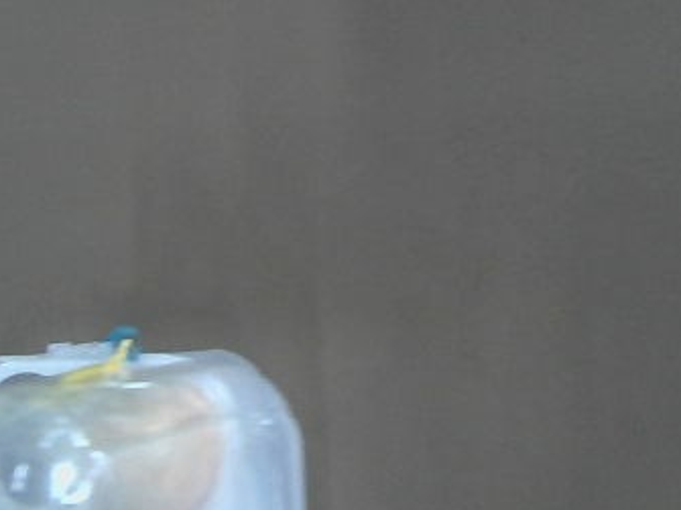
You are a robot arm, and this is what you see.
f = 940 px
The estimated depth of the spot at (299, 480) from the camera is 30.3 cm.
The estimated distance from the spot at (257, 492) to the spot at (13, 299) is 12.4 cm.
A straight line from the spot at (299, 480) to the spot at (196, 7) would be 16.2 cm long.
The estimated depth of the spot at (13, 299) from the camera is 34.7 cm.
